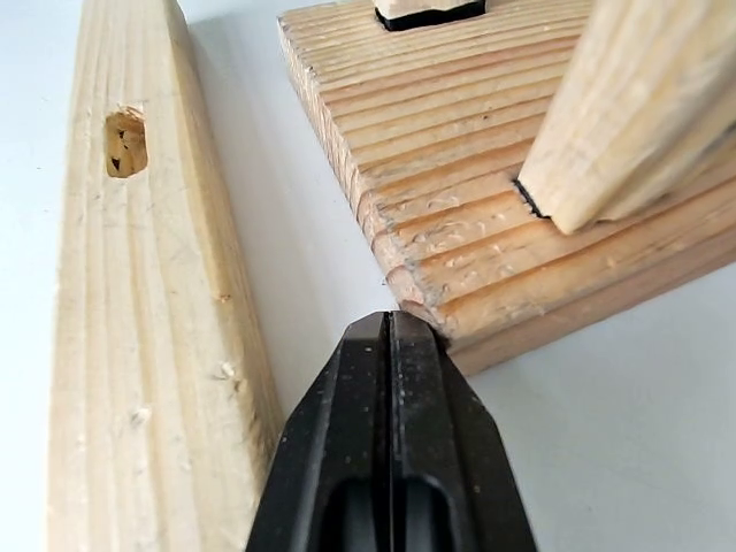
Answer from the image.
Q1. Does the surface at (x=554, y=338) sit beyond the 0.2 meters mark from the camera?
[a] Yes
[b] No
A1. [b] No

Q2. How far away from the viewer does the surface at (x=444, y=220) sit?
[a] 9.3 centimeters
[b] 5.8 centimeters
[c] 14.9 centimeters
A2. [a] 9.3 centimeters

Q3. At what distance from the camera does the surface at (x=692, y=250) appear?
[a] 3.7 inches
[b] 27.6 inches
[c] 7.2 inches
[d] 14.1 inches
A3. [a] 3.7 inches

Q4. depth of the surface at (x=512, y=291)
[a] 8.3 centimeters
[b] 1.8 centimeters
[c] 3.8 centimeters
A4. [a] 8.3 centimeters

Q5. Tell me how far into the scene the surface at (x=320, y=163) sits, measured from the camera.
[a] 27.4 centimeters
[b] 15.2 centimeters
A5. [b] 15.2 centimeters

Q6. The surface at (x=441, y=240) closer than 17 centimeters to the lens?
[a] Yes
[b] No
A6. [a] Yes

